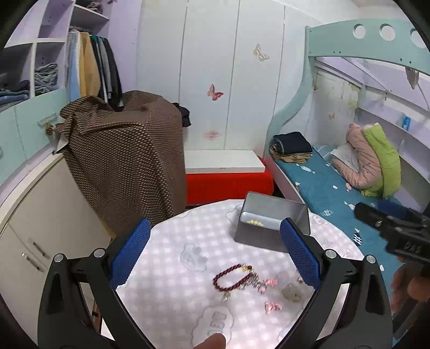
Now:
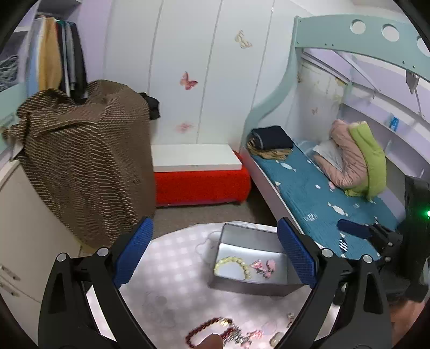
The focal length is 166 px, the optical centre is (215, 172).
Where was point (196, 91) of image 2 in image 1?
[221, 102]
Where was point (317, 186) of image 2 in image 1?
[334, 186]
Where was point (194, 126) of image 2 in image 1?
[221, 133]
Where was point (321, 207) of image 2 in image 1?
[337, 205]
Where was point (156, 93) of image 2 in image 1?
[186, 104]
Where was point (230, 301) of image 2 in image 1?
[251, 253]
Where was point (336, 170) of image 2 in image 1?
[353, 171]
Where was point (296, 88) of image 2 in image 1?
[313, 96]
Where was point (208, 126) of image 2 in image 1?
[234, 134]
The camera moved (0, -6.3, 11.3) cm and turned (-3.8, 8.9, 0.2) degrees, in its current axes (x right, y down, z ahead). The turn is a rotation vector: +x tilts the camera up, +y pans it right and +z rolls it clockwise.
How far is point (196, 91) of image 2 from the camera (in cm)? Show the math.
In image 1: (221, 102)
Lens distortion: too large to triangulate
Depth by eye: about 106.7 cm
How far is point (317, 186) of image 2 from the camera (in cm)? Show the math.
In image 1: (334, 186)
Lens distortion: too large to triangulate
Depth by eye: about 99.0 cm
